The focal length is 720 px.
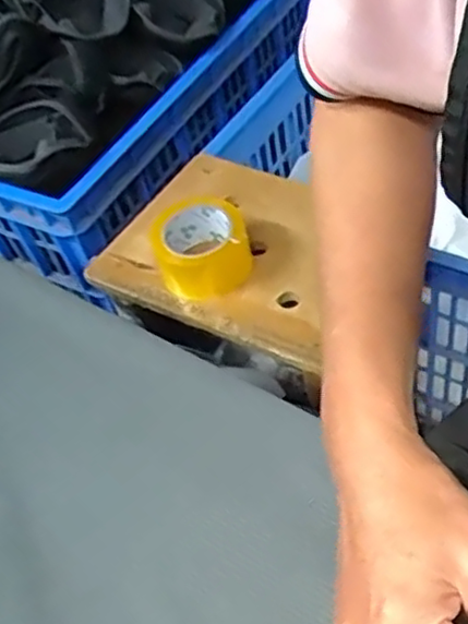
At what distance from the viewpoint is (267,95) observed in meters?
1.201

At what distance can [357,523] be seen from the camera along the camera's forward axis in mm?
252

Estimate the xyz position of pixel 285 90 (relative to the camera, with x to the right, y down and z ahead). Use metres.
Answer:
(0.089, -0.362, 1.220)

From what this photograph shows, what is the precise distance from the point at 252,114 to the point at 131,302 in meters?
0.423

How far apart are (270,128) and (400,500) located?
3.385 feet

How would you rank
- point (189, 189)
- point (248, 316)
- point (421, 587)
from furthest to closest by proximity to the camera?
1. point (189, 189)
2. point (248, 316)
3. point (421, 587)

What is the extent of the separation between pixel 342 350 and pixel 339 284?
33 mm

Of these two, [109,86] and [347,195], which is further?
[109,86]

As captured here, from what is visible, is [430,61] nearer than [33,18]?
Yes

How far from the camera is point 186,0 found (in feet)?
4.221

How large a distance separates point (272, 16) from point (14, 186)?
0.584 metres

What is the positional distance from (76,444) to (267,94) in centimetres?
84.6

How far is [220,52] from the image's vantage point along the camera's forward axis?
132.0 cm

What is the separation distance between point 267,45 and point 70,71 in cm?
41.4

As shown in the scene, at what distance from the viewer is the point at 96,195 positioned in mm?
1172

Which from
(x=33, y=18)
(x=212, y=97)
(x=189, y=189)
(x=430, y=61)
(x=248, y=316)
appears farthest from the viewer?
(x=212, y=97)

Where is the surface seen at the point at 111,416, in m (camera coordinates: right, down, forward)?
(-0.081, 0.072, 0.501)

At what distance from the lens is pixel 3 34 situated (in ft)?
3.699

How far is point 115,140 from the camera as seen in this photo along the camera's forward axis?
46.00 inches

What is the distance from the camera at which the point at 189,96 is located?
1.290 meters

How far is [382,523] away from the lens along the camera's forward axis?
243 millimetres

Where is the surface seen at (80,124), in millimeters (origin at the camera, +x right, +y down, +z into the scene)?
(-226, -279, 1166)
